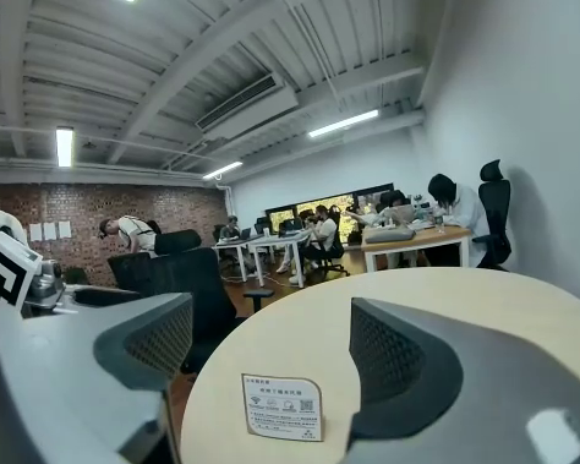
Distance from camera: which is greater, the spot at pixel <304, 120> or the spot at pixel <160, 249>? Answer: spot at pixel <304, 120>
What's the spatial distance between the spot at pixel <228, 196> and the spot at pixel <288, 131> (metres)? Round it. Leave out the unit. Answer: 2.6
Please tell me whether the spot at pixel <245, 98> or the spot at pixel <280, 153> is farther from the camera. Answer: spot at pixel <280, 153>
